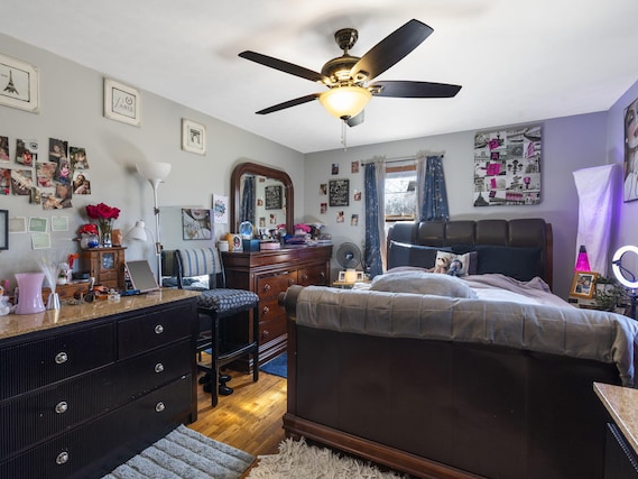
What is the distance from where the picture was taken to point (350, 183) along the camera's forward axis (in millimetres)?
4394

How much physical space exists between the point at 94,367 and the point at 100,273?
2.51 feet

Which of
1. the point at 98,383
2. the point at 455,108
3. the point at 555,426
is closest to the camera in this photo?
the point at 555,426

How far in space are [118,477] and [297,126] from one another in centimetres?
316

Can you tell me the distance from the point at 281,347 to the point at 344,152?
8.72 ft

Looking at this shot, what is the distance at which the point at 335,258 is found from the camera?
4418 mm

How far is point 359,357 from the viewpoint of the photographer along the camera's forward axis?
1.63 metres

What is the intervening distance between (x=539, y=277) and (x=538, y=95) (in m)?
1.63

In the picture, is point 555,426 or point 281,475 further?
point 281,475

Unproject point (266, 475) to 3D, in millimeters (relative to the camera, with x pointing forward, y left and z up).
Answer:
(1585, 265, -1173)

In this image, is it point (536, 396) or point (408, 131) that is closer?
point (536, 396)

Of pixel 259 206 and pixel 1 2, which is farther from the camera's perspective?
pixel 259 206

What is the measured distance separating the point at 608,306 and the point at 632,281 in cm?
30

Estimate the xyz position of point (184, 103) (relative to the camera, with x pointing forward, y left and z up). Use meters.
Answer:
(2.78, 1.19, 1.20)

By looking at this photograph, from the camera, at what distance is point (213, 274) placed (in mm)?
2943

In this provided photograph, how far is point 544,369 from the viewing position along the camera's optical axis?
131cm

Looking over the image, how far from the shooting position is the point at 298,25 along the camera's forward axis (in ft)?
5.74

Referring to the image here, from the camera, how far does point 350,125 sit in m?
2.30

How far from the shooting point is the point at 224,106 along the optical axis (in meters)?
2.84

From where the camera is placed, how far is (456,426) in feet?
4.73

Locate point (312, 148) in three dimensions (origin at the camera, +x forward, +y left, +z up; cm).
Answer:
(442, 10, 126)

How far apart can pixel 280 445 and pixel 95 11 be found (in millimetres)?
2490

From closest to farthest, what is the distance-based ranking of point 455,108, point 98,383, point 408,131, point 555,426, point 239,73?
point 555,426, point 98,383, point 239,73, point 455,108, point 408,131
